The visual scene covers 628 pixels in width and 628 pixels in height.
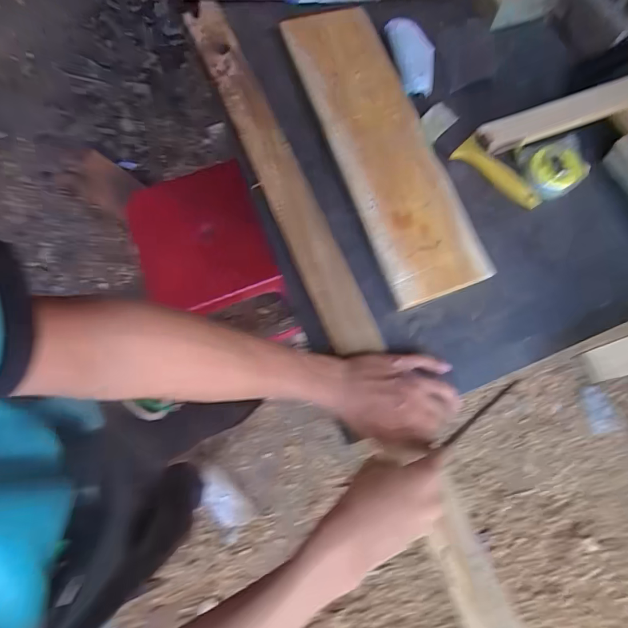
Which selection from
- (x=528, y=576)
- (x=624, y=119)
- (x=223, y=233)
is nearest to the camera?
(x=624, y=119)

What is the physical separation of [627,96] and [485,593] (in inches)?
21.16

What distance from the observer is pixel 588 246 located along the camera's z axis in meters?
0.433

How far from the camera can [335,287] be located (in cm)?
43.1

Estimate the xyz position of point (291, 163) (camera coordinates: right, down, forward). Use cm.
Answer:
(-2.5, -18.4, 47.2)

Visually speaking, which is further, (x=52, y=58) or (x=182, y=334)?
(x=52, y=58)

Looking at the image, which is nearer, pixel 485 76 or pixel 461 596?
pixel 461 596

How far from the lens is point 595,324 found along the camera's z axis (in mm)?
416

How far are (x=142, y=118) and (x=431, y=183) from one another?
130.1 cm

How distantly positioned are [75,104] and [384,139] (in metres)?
1.440

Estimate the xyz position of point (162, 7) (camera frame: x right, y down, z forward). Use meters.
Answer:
(-0.518, -1.068, 1.358)

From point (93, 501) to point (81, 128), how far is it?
1457 millimetres

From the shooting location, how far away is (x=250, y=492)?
1066mm

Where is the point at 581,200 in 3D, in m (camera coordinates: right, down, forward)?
(0.326, -0.138, 0.443)

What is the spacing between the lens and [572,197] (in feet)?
1.462

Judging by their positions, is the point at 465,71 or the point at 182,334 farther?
the point at 465,71

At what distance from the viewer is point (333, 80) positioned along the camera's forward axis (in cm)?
48.1

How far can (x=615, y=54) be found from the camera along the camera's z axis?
1.520ft

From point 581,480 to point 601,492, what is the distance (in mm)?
53

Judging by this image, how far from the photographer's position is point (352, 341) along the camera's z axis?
1.369ft

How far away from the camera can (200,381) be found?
272mm

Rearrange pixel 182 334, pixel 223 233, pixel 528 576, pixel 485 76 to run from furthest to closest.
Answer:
pixel 528 576, pixel 223 233, pixel 485 76, pixel 182 334

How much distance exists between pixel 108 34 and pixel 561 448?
196.0 centimetres
